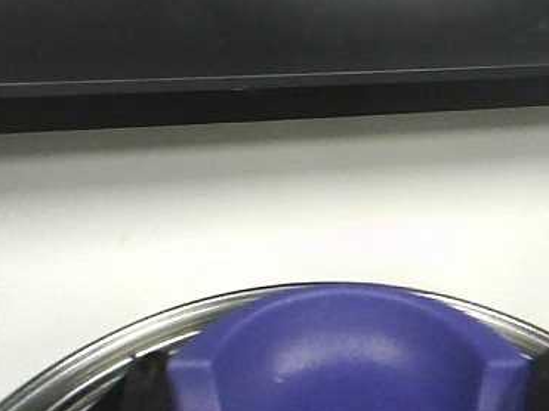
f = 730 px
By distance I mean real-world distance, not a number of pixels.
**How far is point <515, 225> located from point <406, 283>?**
83 mm

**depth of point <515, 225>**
468 mm

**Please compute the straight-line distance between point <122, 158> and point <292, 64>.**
116 mm

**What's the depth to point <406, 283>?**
464 mm

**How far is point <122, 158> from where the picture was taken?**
412 mm

